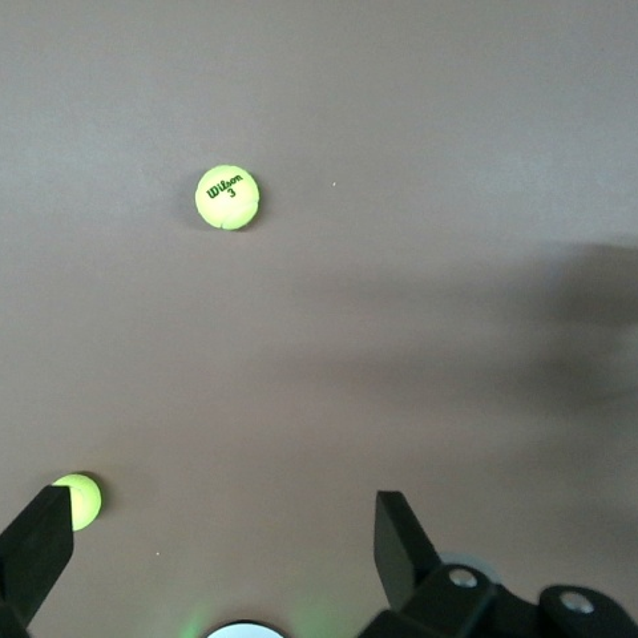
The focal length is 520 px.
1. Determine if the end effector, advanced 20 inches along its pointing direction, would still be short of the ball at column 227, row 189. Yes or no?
No
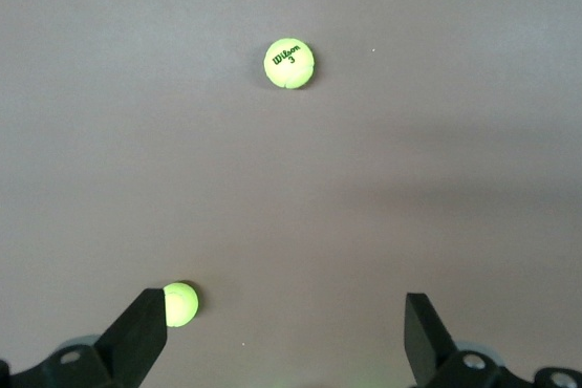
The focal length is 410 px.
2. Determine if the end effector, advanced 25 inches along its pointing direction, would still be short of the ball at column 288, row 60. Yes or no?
No
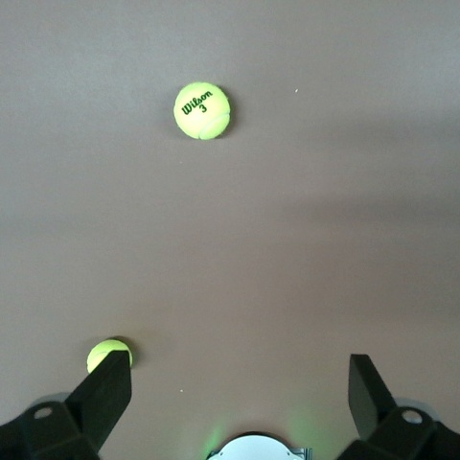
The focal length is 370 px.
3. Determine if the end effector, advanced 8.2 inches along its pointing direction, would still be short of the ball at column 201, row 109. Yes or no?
Yes
